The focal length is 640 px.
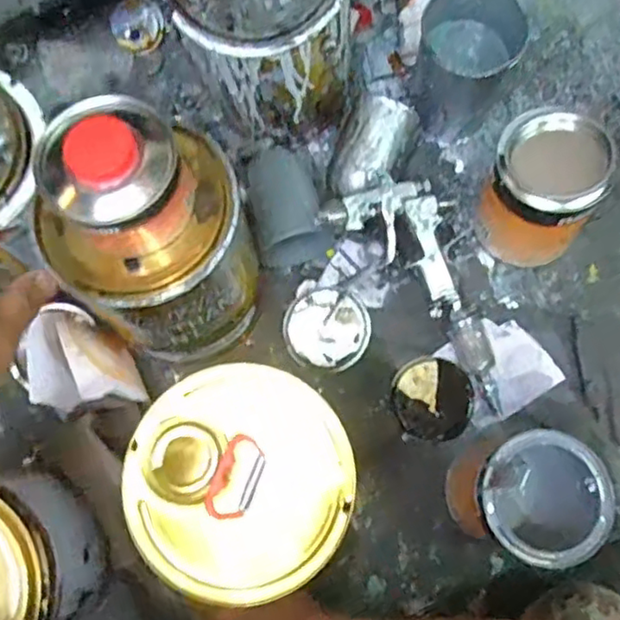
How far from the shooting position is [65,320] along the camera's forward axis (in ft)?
1.98

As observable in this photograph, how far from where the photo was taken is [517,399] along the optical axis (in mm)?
682

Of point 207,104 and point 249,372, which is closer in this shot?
point 249,372

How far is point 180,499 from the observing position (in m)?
0.46

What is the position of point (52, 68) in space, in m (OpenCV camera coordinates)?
(-0.307, -0.288, 0.762)

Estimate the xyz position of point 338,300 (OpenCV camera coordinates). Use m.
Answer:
(0.030, -0.011, 0.676)

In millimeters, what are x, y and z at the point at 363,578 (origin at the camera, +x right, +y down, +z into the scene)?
(54, 266, 635)

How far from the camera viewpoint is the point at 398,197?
636 millimetres

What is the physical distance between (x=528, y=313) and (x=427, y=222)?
15.3 centimetres

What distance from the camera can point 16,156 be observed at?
0.51 metres

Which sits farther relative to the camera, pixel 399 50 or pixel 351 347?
pixel 399 50

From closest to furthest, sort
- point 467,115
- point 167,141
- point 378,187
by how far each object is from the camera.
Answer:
1. point 167,141
2. point 378,187
3. point 467,115

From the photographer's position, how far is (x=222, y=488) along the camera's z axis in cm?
45.8

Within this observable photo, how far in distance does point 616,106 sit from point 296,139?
383 millimetres

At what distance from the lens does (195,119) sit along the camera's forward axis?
774mm

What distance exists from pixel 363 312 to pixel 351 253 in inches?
2.86

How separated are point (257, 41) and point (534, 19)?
1.468 feet

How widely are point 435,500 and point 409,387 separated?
0.12 m

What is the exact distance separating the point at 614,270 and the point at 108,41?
0.65 metres

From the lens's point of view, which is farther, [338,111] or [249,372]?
[338,111]

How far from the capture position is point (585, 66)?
772 millimetres

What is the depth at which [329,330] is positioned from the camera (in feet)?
2.21

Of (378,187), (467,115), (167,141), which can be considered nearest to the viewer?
(167,141)
